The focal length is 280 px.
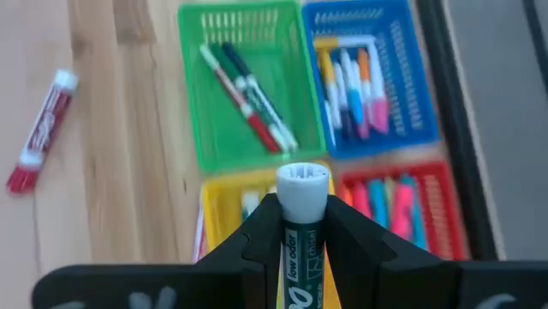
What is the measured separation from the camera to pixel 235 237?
7.1cm

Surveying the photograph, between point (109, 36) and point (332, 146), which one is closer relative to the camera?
point (332, 146)

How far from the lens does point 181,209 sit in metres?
0.276

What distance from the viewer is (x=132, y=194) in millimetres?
271

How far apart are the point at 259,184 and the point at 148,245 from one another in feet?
0.403

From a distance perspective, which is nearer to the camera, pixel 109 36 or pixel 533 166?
pixel 109 36

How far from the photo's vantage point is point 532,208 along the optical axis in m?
1.308

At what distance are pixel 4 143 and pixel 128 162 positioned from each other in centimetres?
11.2

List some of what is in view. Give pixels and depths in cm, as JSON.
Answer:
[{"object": "white-barrelled marker", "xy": [301, 215], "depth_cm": 9.0}]

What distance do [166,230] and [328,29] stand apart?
26.6 centimetres

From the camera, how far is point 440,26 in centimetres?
33.2

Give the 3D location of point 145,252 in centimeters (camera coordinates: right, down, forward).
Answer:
(-12.5, 9.3, 26.7)

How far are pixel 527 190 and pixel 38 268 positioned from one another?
5.809 ft

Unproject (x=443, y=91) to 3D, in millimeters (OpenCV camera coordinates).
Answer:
(200, -76, 326)

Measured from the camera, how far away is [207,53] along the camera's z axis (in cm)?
28.6

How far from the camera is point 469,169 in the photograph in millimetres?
316

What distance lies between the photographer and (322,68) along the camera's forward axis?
1.008 feet

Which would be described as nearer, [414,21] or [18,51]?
[18,51]
